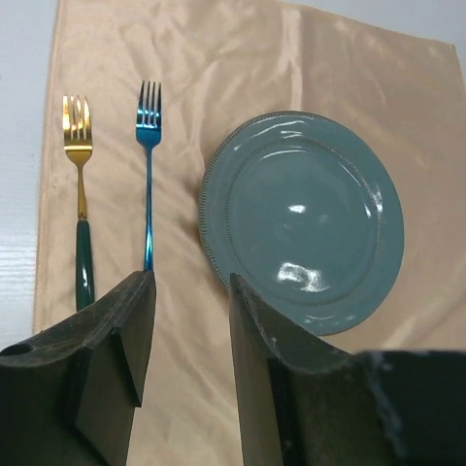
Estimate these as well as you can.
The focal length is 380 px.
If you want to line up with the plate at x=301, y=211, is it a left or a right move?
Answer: Looks like right.
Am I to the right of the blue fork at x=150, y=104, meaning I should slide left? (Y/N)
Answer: Y
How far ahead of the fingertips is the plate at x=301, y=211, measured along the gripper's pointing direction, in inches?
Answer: 6.9in forward.
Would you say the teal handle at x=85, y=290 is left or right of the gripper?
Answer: Looks like left.
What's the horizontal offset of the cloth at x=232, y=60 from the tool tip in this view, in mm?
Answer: Should be 31mm to the right.
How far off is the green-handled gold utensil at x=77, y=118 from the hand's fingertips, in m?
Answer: About 0.246m.
